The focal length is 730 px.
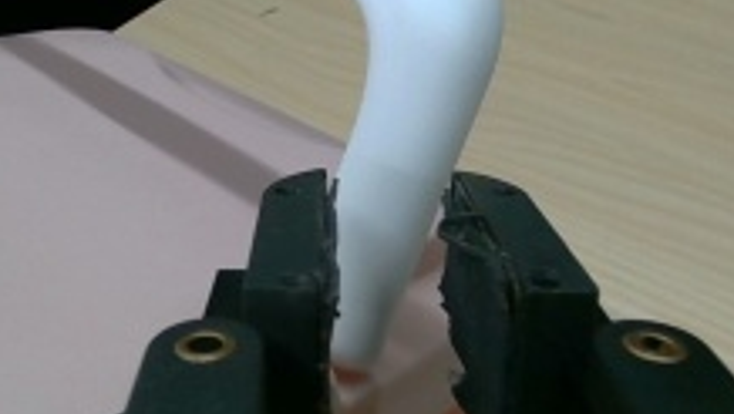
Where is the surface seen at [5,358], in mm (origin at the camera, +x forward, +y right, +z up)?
(105, -53, -22)

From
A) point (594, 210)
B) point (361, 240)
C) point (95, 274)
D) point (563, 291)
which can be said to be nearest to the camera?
point (563, 291)

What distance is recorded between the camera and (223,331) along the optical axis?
7.1 centimetres

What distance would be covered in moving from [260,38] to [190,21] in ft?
0.255

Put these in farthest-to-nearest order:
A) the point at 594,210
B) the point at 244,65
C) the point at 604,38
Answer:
the point at 244,65 → the point at 604,38 → the point at 594,210

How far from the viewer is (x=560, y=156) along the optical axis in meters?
0.410

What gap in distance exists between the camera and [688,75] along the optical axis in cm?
43.8

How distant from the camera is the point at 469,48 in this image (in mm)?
84

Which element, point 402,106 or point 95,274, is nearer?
point 402,106

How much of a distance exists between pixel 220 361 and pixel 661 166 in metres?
0.368

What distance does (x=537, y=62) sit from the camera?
1.545 ft

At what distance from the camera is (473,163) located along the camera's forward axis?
1.376 feet

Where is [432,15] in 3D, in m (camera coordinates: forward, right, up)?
(0.082, 0.007, 0.021)

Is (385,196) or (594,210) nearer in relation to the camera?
(385,196)

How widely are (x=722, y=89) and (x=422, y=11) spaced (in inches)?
15.71

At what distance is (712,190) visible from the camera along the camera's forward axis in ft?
1.235

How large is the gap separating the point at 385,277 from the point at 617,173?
1.060ft

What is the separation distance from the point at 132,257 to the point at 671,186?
1.016ft

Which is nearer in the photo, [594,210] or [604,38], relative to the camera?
[594,210]

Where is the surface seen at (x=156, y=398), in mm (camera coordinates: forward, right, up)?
(61, -18, -16)

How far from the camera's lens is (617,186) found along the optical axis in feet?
1.272

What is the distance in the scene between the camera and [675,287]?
0.342 metres

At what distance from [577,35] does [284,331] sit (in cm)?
45.2
